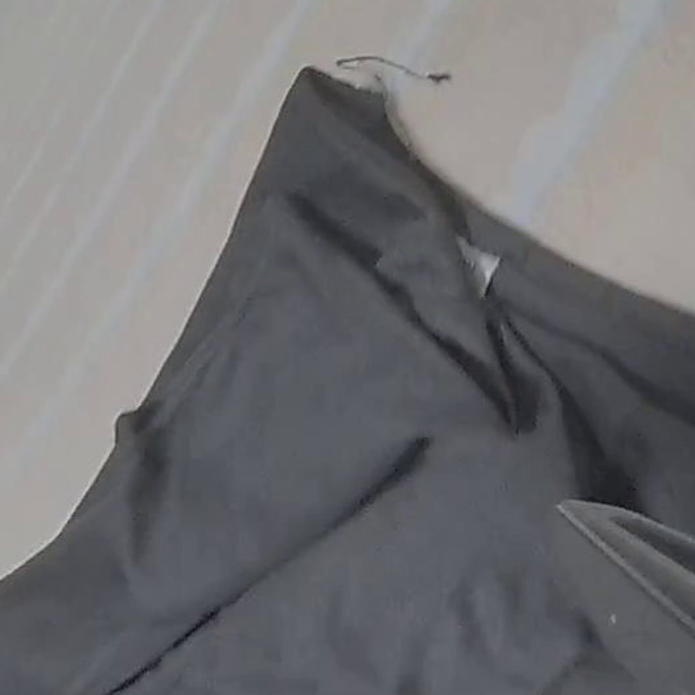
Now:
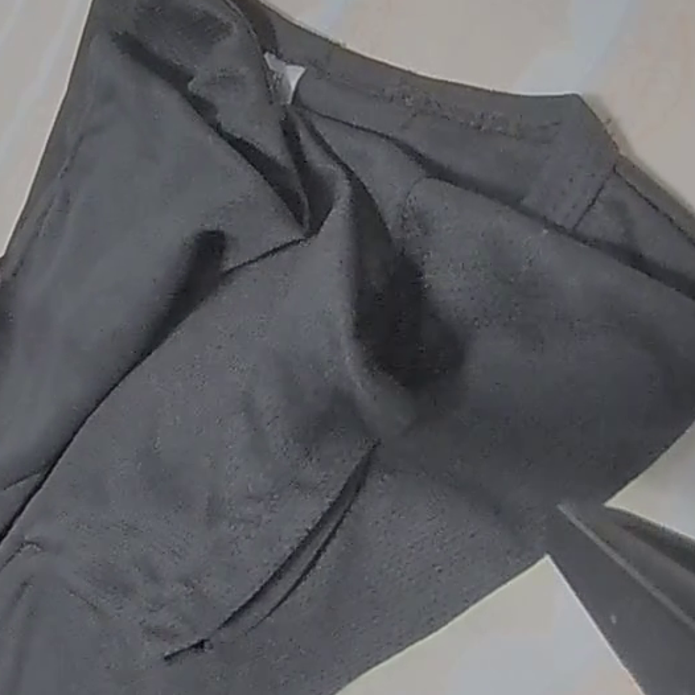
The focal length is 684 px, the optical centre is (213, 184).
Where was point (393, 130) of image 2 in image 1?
[598, 340]
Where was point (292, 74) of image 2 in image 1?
[487, 264]
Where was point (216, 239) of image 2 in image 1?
[421, 441]
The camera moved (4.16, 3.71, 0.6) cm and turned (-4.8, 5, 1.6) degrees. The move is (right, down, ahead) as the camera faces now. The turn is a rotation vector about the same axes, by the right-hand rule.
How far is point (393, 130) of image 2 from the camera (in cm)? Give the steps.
Match in image 1: (598, 340)
Lens distortion: too large to triangulate
Depth by eye ≈ 16.4 cm
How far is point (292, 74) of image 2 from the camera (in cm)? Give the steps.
Match in image 1: (487, 264)
Lens distortion: too large to triangulate
Depth by eye ≈ 19.5 cm
